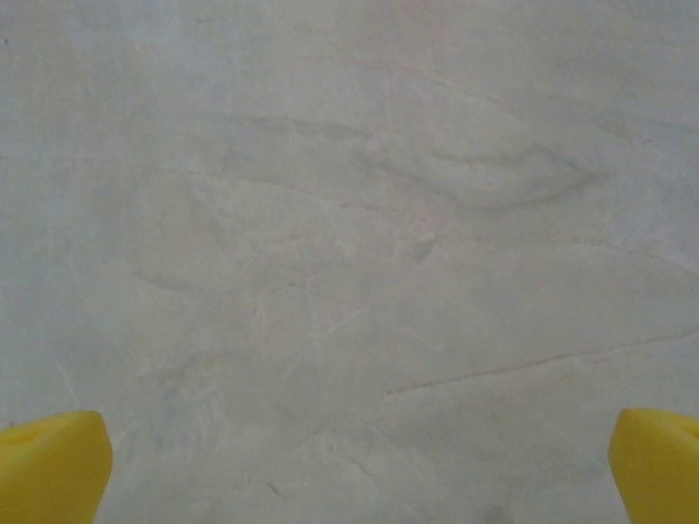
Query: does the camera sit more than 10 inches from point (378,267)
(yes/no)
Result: No.
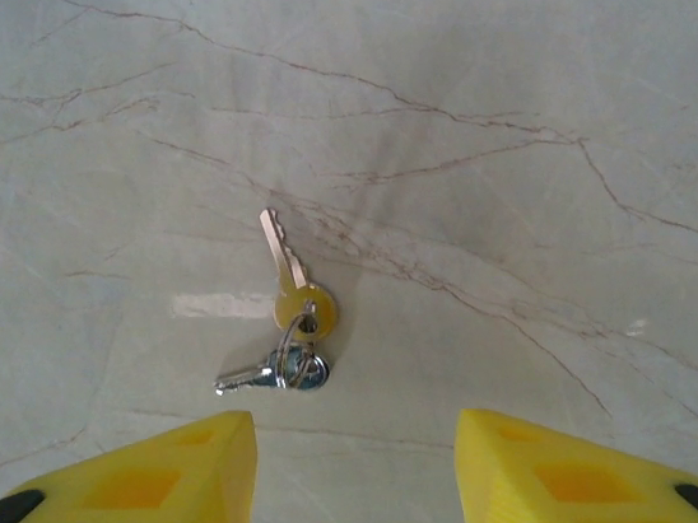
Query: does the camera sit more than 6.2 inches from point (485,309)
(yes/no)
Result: No.
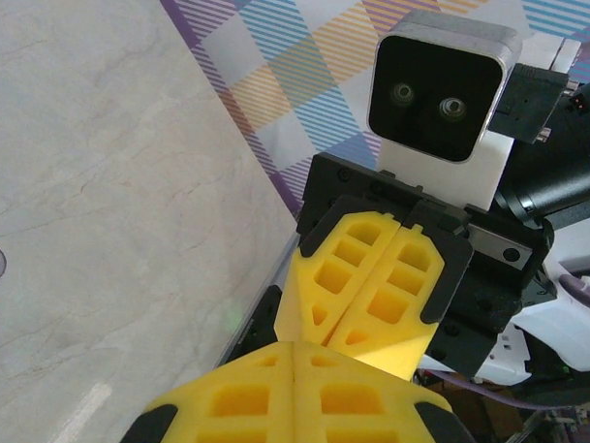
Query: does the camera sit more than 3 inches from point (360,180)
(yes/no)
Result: Yes.
